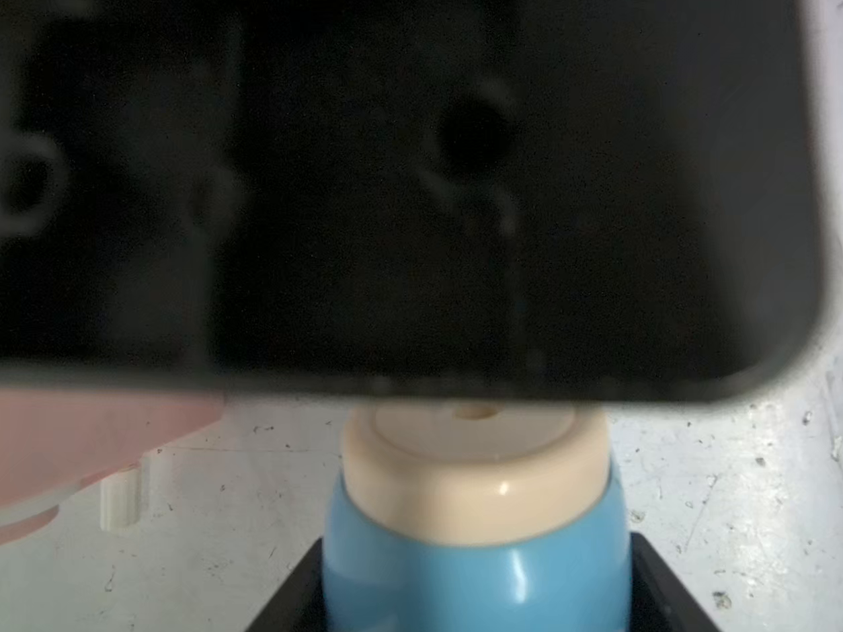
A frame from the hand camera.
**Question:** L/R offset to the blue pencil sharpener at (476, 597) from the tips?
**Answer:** Right by 0.3 centimeters.

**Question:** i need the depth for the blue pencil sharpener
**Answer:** 6.1 centimeters.

